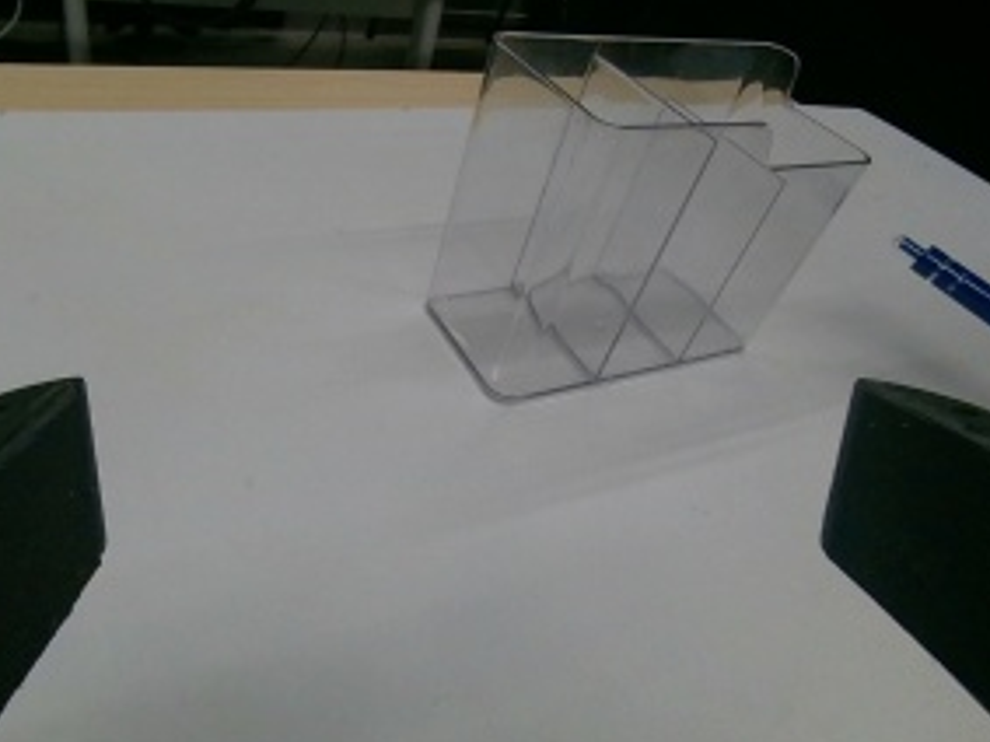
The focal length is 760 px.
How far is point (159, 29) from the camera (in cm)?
182.8
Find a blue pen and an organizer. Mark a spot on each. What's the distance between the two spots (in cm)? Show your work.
Blue pen: at (956, 281), depth ≈ 29.7 cm
Organizer: at (652, 190), depth ≈ 21.5 cm
Difference across the image ≈ 14.7 cm
Depth difference = 29.7 - 21.5 = 8.2 cm
Distance = sqrt(difference across the image^2 + depth difference^2) = sqrt(14.7^2 + 8.2^2) = 16.8 cm
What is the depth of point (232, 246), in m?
0.30
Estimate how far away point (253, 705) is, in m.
0.17
